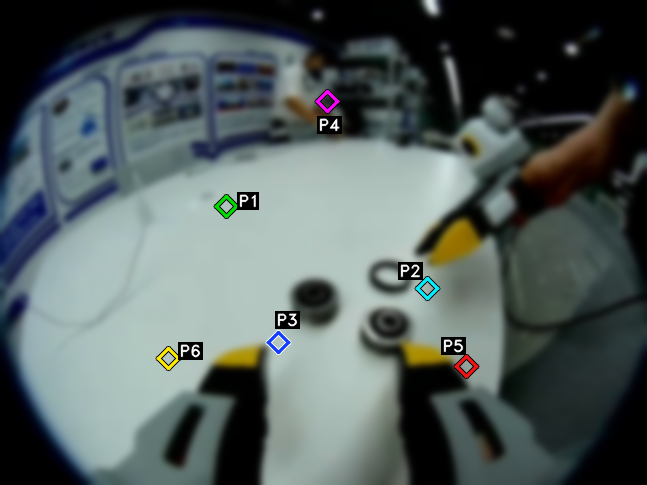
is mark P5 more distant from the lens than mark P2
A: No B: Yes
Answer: A
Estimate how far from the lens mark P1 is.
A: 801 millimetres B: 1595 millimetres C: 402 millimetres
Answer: C
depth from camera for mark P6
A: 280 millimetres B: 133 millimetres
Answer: B
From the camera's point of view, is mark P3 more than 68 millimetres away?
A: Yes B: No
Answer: A
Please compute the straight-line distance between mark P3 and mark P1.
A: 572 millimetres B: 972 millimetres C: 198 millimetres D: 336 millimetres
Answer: D
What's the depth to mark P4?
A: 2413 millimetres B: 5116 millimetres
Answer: A
